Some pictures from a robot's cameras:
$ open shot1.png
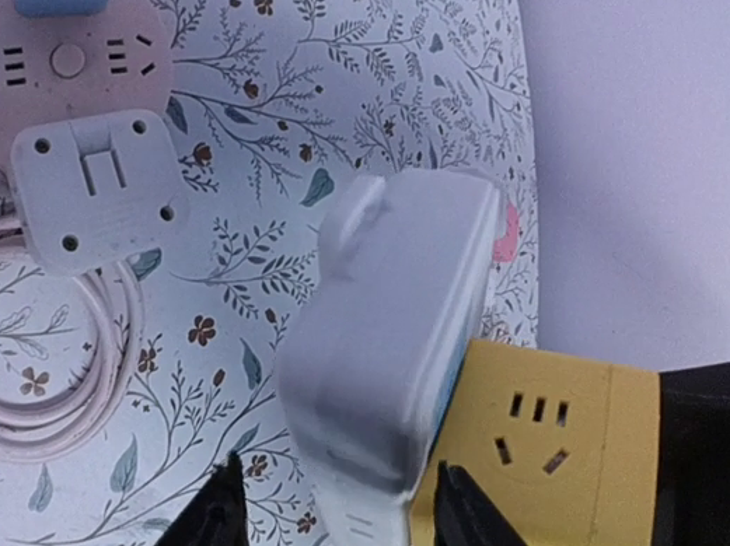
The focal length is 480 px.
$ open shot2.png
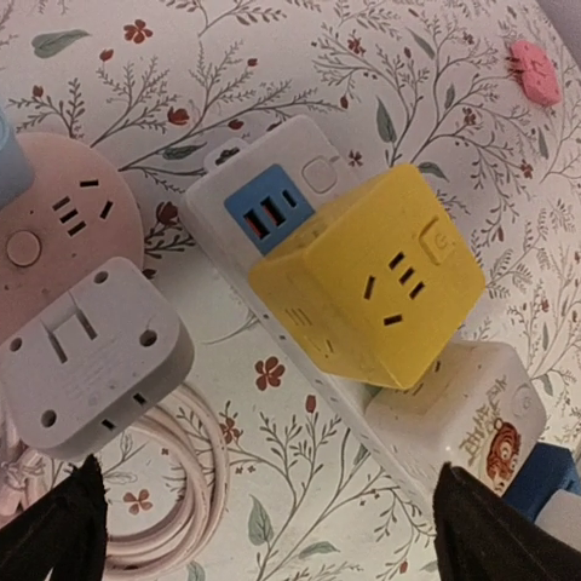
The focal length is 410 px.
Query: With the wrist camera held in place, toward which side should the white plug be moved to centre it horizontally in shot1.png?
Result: right
